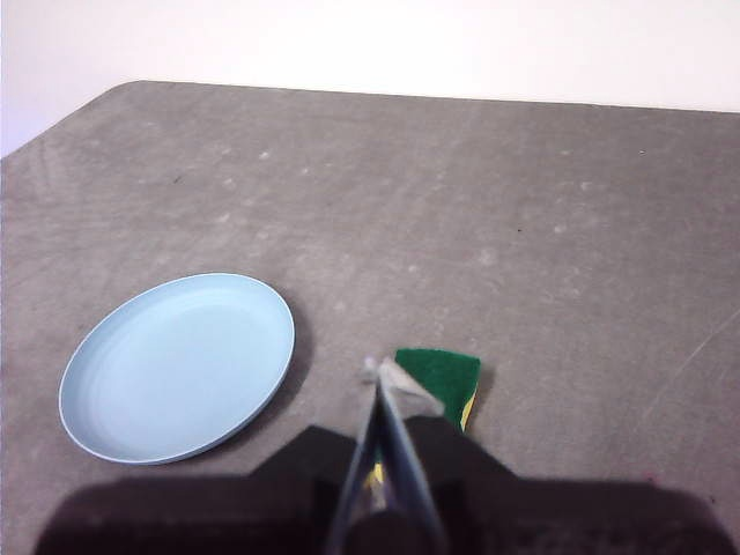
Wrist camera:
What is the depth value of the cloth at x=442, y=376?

391 mm

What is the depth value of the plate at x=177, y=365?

475 mm

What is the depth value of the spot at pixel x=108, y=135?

844 mm

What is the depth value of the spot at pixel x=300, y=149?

736 mm

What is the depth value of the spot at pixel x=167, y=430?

426 mm

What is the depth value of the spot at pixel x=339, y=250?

569 mm

